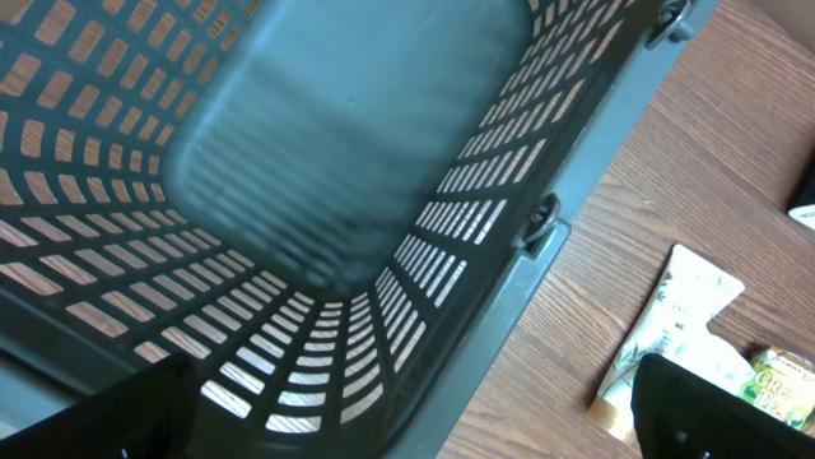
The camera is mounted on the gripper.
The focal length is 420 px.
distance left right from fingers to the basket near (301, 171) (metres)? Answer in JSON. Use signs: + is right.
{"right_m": -0.109}
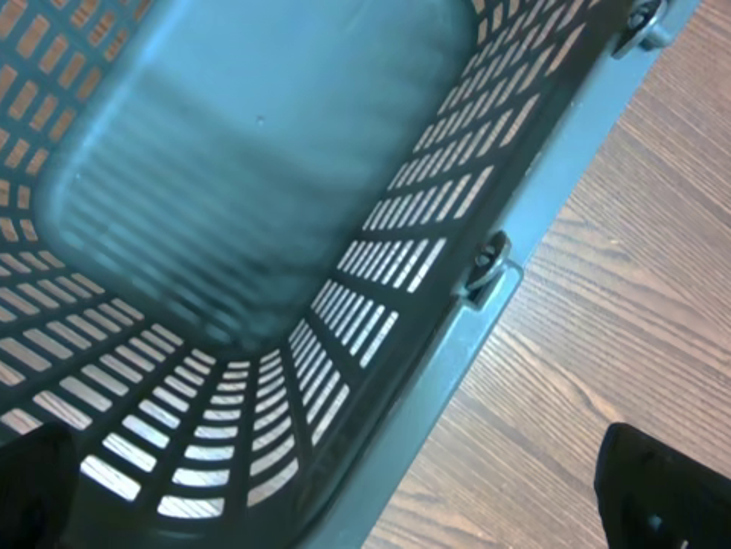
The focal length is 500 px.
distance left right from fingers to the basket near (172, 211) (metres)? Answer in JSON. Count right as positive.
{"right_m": -0.128}
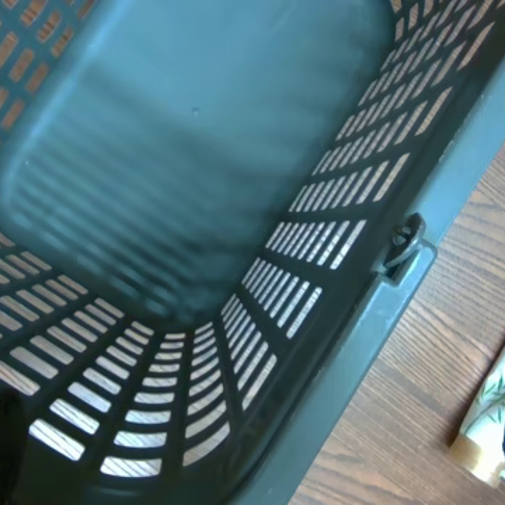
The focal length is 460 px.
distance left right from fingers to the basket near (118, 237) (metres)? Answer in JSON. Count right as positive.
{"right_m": -0.125}
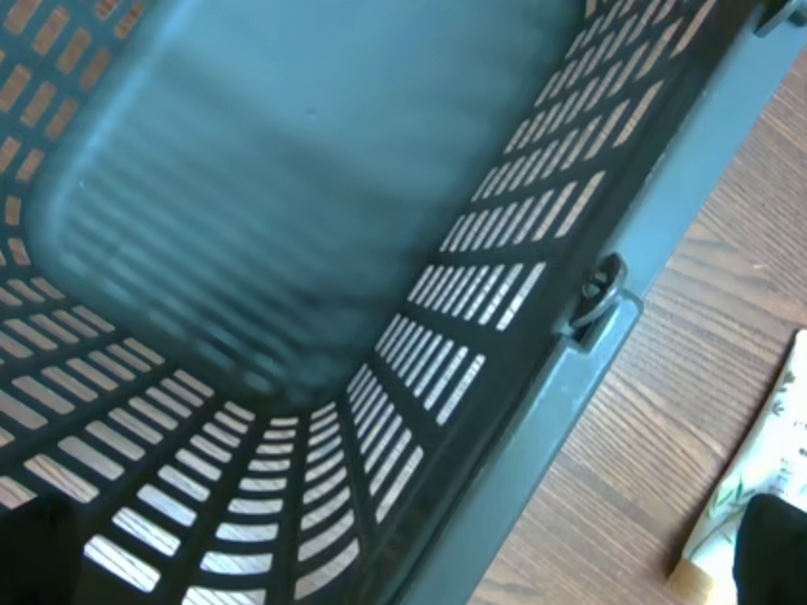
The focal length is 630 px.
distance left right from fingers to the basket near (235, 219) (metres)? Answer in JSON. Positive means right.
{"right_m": -0.109}
